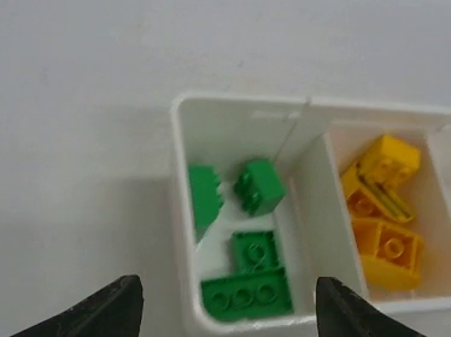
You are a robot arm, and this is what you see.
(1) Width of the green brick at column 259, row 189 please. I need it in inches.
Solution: 1.3 inches.
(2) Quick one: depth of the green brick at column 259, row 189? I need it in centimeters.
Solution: 33.4 centimeters.
